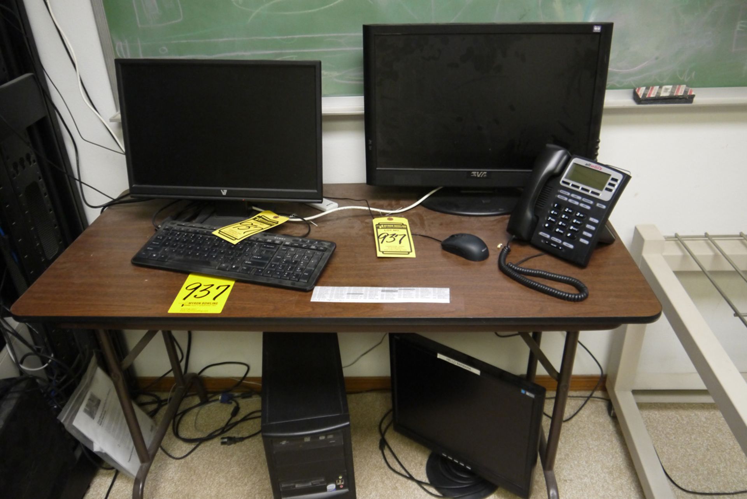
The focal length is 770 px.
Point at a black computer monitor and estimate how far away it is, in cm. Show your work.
Position in the image: (479, 105)
Endpoints: (365, 130), (605, 76)
Apparent size = sqrt((605 - 365)^2 + (130 - 76)^2) = 246 px
Physical size: about 55.1 cm
Depth = focal length * physical size / apparent size = 770 * 55.1 / 246 = 172.5 cm
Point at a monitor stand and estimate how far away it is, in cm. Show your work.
Position in the image: (474, 201)
Endpoints: (422, 203), (518, 200)
Apparent size = sqrt((518 - 422)^2 + (203 - 200)^2) = 96 px
Physical size: about 22.7 cm
Depth = focal length * physical size / apparent size = 770 * 22.7 / 96 = 182.1 cm
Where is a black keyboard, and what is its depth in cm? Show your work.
Position in the image: (237, 257)
Endpoints: (142, 246), (325, 264)
Apparent size = sqrt((325 - 142)^2 + (264 - 246)^2) = 184 px
Physical size: about 38.8 cm
Depth = focal length * physical size / apparent size = 770 * 38.8 / 184 = 162.4 cm
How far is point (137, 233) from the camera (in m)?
1.761
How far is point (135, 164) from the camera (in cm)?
176.7
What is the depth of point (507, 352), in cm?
224.7
